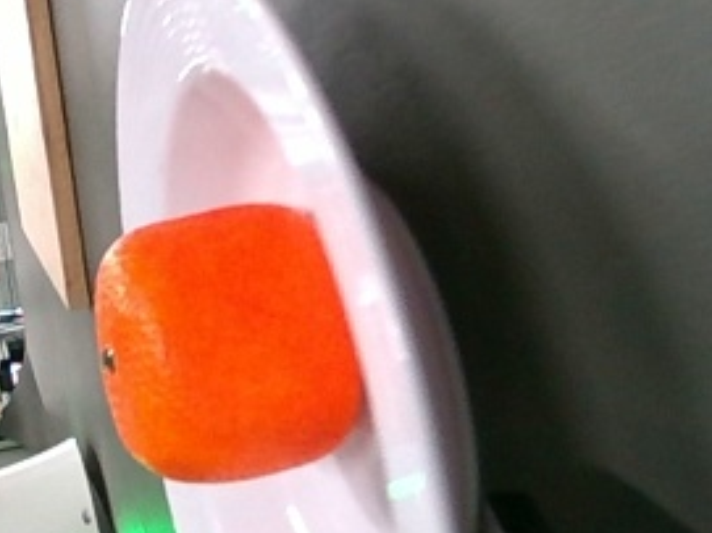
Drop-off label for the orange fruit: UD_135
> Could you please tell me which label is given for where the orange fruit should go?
UD_135
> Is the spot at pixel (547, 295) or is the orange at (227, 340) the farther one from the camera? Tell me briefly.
The orange at (227, 340) lies farther out.
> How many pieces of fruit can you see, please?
One piece of fruit.
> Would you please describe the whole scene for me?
A bright orange citrus fruit rests in a shallow, pale dish with a wide rim, on a dark grey surface. The view appears turned on its side, with a wooden-edged object at the upper left and a white object at the lower left. A patch of green light shows near the bottom.
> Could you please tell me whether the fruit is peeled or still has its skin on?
The fruit is unpeeled, with its skin still on.
